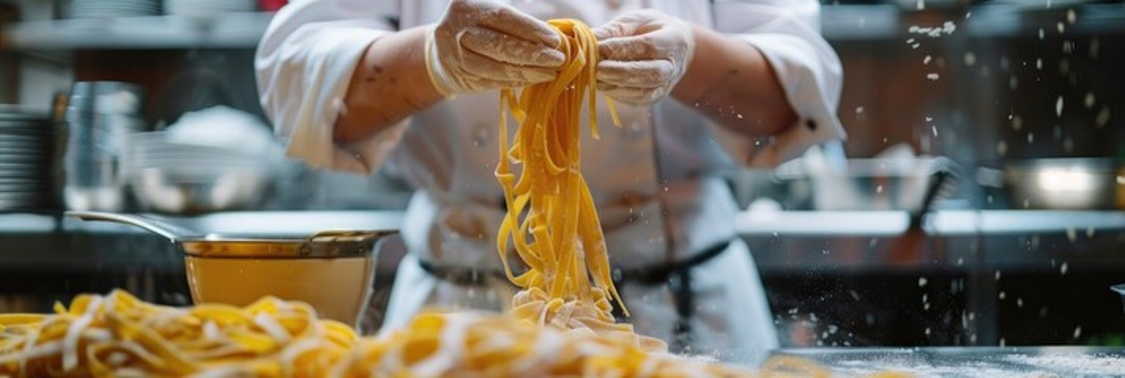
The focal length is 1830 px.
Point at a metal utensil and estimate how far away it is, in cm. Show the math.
Location: (271, 265)
Endpoints: (70, 214), (372, 281)
Apparent size = √((372 - 70)² + (281 - 214)²) = 309 px
True size ≈ 27.0 cm
Distance = focal length · true size / apparent size = 1830 · 27.0 / 309 = 159.9 cm
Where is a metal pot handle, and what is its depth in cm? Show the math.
Location: (141, 222)
Endpoints: (66, 211), (202, 235)
Apparent size = √((202 - 66)² + (235 - 211)²) = 138 px
True size ≈ 12.9 cm
Distance = focal length · true size / apparent size = 1830 · 12.9 / 138 = 171.1 cm
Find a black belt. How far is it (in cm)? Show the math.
Location: (638, 274)
Endpoints: (418, 262), (692, 293)
Apparent size = √((692 - 418)² + (293 - 262)²) = 276 px
True size ≈ 34.9 cm
Distance = focal length · true size / apparent size = 1830 · 34.9 / 276 = 231.4 cm
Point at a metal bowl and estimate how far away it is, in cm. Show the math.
Location: (199, 189)
Endpoints: (133, 191), (268, 188)
Apparent size = √((268 - 133)² + (191 - 188)²) = 135 px
True size ≈ 22.9 cm
Distance = focal length · true size / apparent size = 1830 · 22.9 / 135 = 310.4 cm
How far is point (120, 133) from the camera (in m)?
3.141
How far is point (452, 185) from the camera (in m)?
2.301
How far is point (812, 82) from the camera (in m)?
2.215
